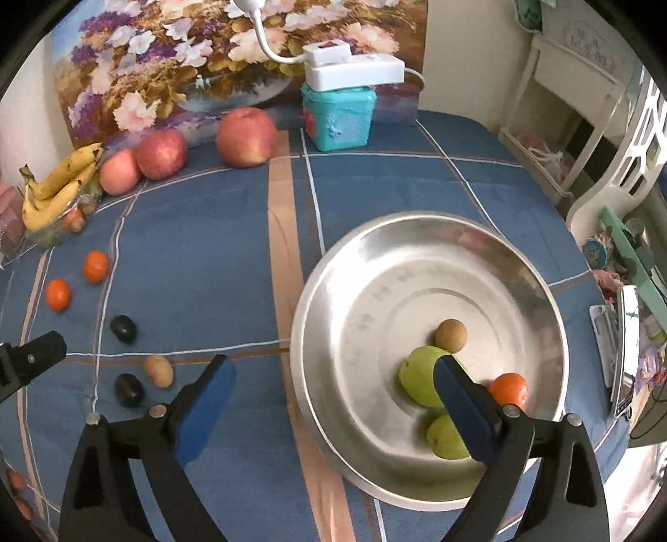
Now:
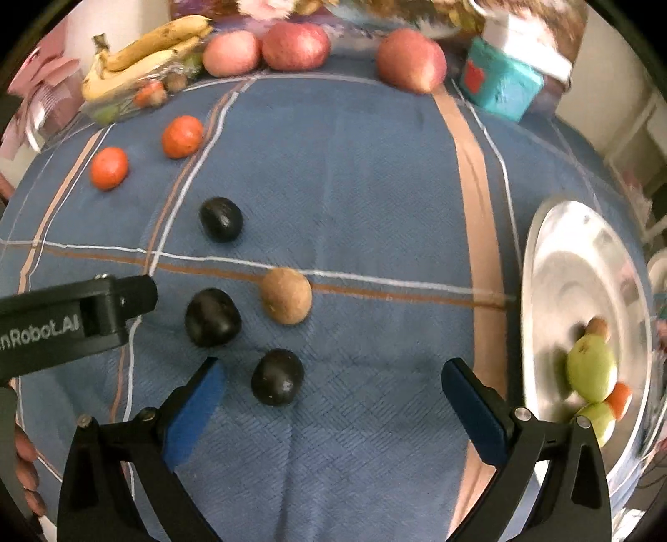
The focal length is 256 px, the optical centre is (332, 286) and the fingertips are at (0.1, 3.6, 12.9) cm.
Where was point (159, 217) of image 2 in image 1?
[95, 329]
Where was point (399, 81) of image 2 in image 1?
[236, 163]
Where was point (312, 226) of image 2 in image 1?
[174, 321]
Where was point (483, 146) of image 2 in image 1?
[300, 202]
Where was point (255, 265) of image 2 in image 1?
[144, 354]
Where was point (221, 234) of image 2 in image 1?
[124, 338]
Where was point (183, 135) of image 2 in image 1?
[95, 268]
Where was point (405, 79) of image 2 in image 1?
[239, 161]
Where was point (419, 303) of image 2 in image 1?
[237, 360]
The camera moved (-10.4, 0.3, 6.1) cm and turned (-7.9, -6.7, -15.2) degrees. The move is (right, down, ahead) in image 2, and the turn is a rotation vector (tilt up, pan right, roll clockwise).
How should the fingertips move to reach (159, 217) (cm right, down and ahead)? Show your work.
Match in image 1: (95, 329)
Lens distortion: too large to triangulate
Estimated depth ≈ 14.0 cm
Right of the camera ≈ -11.7 cm
Down from the camera ≈ -4.7 cm
From the fingertips = (right, down, depth) - fingertips = (-11.7, -4.7, 14.0) - (0.1, 3.6, 12.9) = (-11.8, -8.3, 1.1) cm
Between the fingers? no
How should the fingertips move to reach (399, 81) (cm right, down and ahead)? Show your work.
Match in image 1: (236, 163)
Lens distortion: too large to triangulate
Estimated depth ≈ 18.6 cm
Right of the camera ≈ 6.7 cm
Down from the camera ≈ -20.3 cm
From the fingertips = (right, down, depth) - fingertips = (6.7, -20.3, 18.6) - (0.1, 3.6, 12.9) = (6.6, -23.9, 5.7) cm
Between the fingers? no
